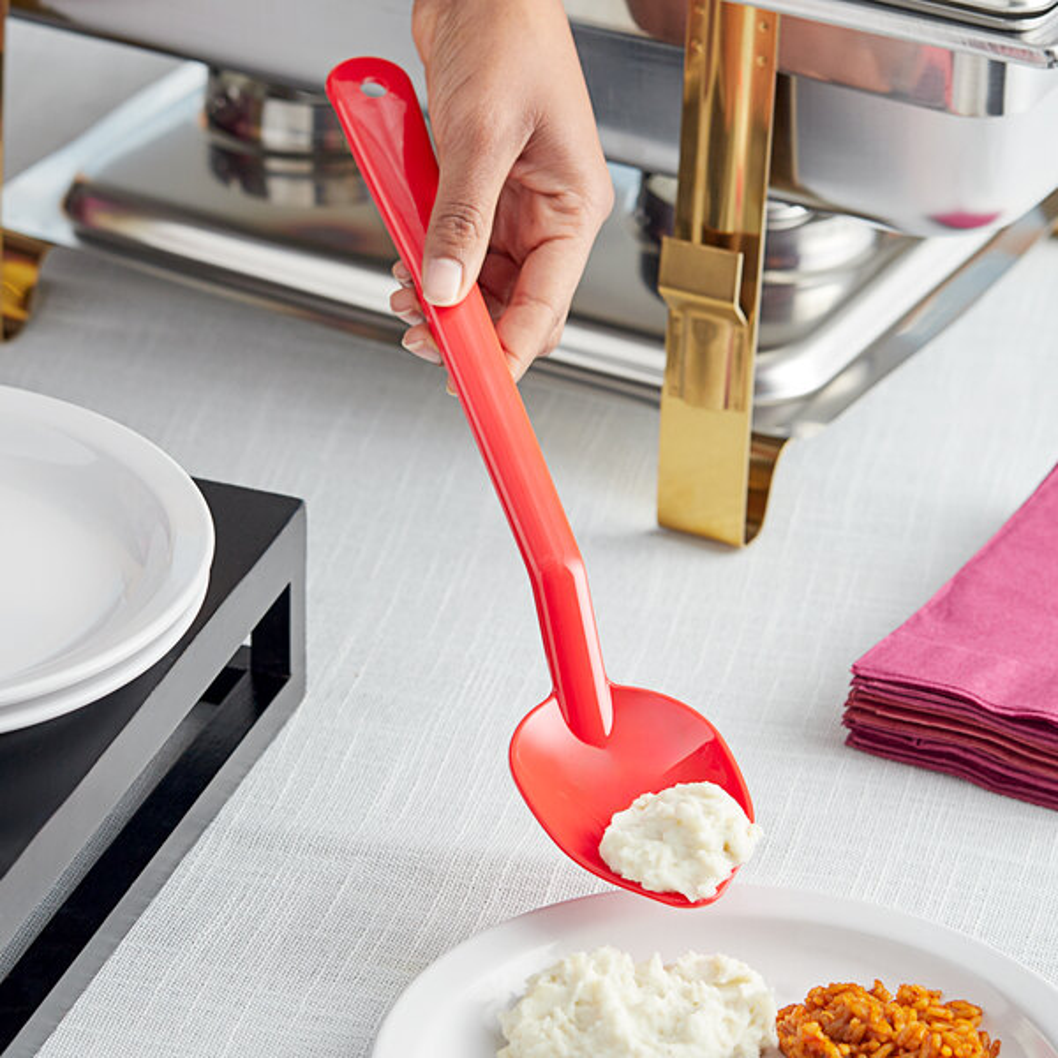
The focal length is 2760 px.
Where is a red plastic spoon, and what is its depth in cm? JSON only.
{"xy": [581, 707], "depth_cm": 96.0}
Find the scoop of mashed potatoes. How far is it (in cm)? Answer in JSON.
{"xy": [681, 840], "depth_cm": 91.1}
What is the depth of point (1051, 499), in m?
1.166
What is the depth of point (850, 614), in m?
1.142
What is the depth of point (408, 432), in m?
1.269
